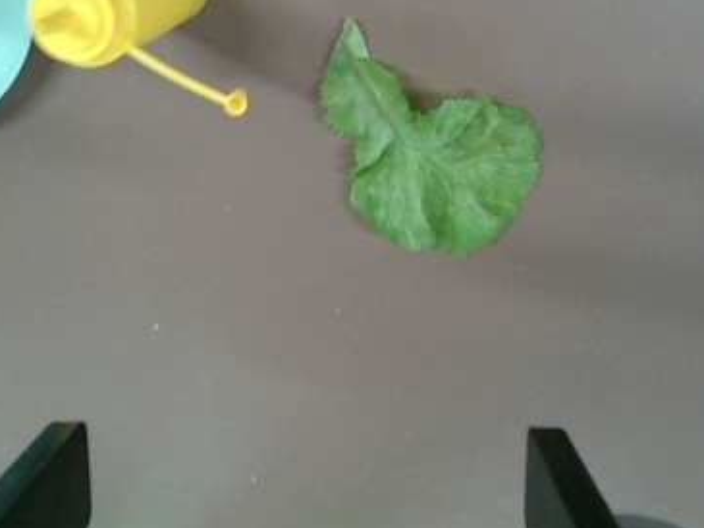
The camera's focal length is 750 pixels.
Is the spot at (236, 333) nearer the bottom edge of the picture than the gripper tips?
no
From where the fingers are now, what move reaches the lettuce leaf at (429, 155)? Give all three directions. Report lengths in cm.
5.5 right / 3.5 up / 31.8 forward
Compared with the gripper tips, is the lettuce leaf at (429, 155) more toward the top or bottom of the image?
top
